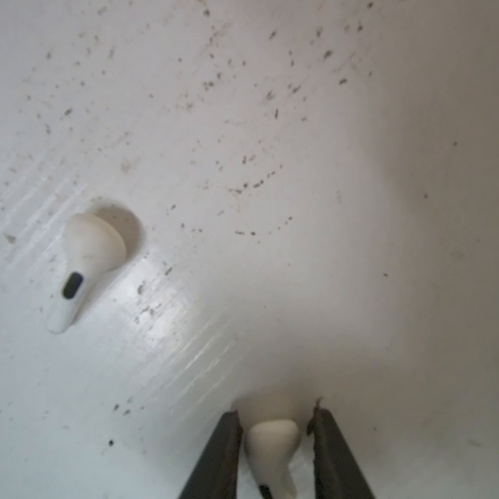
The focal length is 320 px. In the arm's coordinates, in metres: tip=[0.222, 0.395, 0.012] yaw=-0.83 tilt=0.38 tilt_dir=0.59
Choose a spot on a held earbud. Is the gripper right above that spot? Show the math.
Held earbud: pixel (270, 456)
Where the gripper would land: (273, 429)
Offset right in the image ≈ -0.001 m
Offset up in the image ≈ -0.007 m
Image right, in the arm's axes = (cos(yaw), sin(yaw)) = (cos(-0.83), sin(-0.83)) = (0.675, -0.738)
Image up, in the arm's axes = (-sin(yaw), cos(yaw)) = (0.738, 0.675)
Move = offset right · image right + offset up · image up = -0.001 · (0.675, -0.738) + (-0.007) · (0.738, 0.675) = (-0.006, -0.004) m
New position = tip + move = (0.222, 0.395) + (-0.006, -0.004) = (0.216, 0.391) m
Distance to move = √((-0.006)² + (-0.004)²) = 0.007 m
Lined up (within 0.02 m)? 0.007 < 0.02, so yes
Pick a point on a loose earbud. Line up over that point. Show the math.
Loose earbud: pixel (86, 263)
Where the gripper would land: (273, 429)
Offset right in the image ≈ -0.045 m
Offset up in the image ≈ 0.049 m
Image right, in the arm's axes = (cos(yaw), sin(yaw)) = (cos(-0.83), sin(-0.83)) = (0.675, -0.738)
Image up, in the arm's axes = (-sin(yaw), cos(yaw)) = (0.738, 0.675)
Move = offset right · image right + offset up · image up = -0.045 · (0.675, -0.738) + 0.049 · (0.738, 0.675) = (0.006, 0.066) m
New position = tip + move = (0.222, 0.395) + (0.006, 0.066) = (0.228, 0.461) m
Distance to move = √(0.006² + 0.066²) = 0.066 m
Lined up already (within 0.02 m)? 0.066 ≥ 0.02, so no
